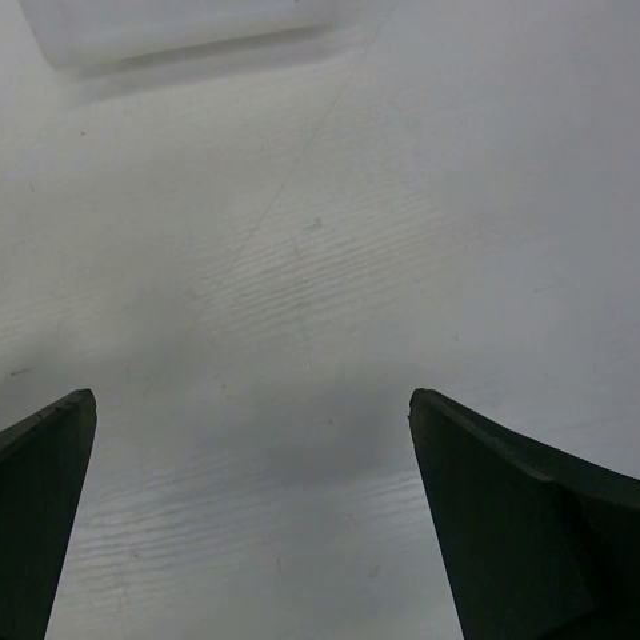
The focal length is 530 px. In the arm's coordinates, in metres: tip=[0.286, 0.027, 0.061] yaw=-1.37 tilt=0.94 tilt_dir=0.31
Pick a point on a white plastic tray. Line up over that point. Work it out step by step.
White plastic tray: at (79, 32)
Spot straight below the gripper: (282, 380)
Offset right in the picture ≈ -0.077 m
Offset up in the picture ≈ 0.138 m
Picture right, in the arm's axes = (cos(yaw), sin(yaw)) = (cos(-1.37), sin(-1.37)) = (0.199, -0.980)
Picture up, in the arm's axes = (-sin(yaw), cos(yaw)) = (0.980, 0.199)
Move = offset right × picture right + offset up × picture up = -0.077 × (0.199, -0.980) + 0.138 × (0.980, 0.199) = (0.120, 0.103) m
New position = tip + move = (0.286, 0.027) + (0.120, 0.103) = (0.406, 0.130) m
Distance to move = √(0.120² + 0.103²) = 0.158 m
Lined up to begin with (within 0.02 m)? 0.158 ≥ 0.02, so no
